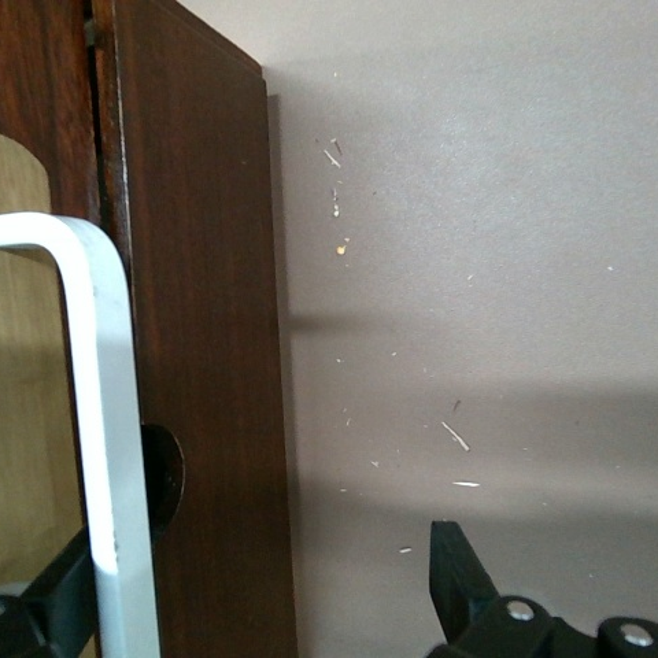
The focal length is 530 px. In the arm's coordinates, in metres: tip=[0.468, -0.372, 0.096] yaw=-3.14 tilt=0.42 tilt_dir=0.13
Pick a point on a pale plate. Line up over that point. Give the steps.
Pale plate: at (0, 411)
Where the gripper would land: (371, 434)
Gap right in the image ≈ -0.047 m
Gap up in the image ≈ 0.049 m
Image right, in the arm's axes = (cos(yaw), sin(yaw)) = (cos(-3.14), sin(-3.14)) = (-1.000, -0.002)
Image up, in the arm's axes = (-sin(yaw), cos(yaw)) = (0.002, -1.000)
Move = gap right × image right + gap up × image up = -0.047 × (-1.000, -0.002) + 0.049 × (0.002, -1.000) = (0.047, -0.049) m
New position = tip + move = (0.468, -0.372) + (0.047, -0.049) = (0.515, -0.421) m
Length of the move = √(0.047² + (-0.049)²) = 0.068 m
Already lined up (within 0.02 m)? 0.068 ≥ 0.02, so no
